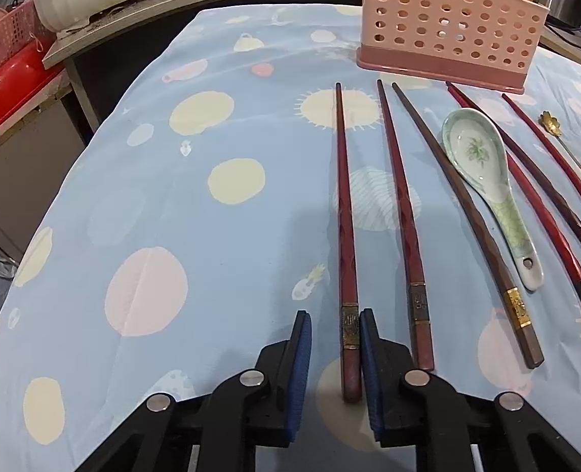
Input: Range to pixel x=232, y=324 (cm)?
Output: 12.9 cm
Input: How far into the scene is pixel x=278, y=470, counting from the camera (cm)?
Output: 9.0 cm
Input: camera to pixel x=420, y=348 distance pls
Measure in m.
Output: 0.112 m
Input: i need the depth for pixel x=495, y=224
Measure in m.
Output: 0.147 m
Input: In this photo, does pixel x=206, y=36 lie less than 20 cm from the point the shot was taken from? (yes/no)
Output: No
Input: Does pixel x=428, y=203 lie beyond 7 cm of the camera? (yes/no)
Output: Yes
